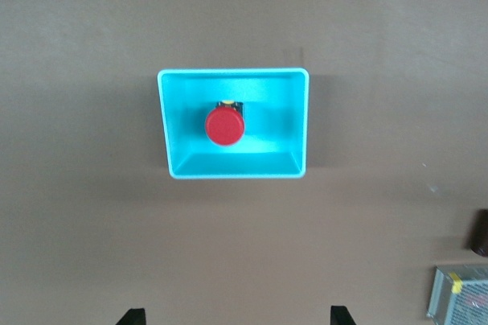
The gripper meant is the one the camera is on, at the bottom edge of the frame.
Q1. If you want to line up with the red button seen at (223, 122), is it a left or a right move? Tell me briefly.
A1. Left!

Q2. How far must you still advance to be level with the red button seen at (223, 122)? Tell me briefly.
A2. 147 millimeters from the fingertips.

